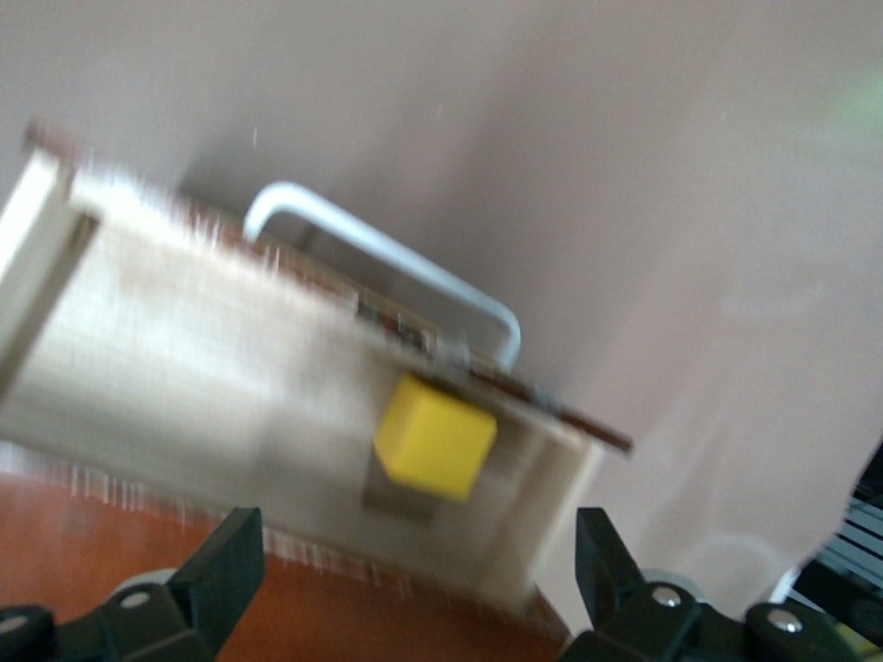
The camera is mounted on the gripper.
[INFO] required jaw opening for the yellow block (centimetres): 7.2
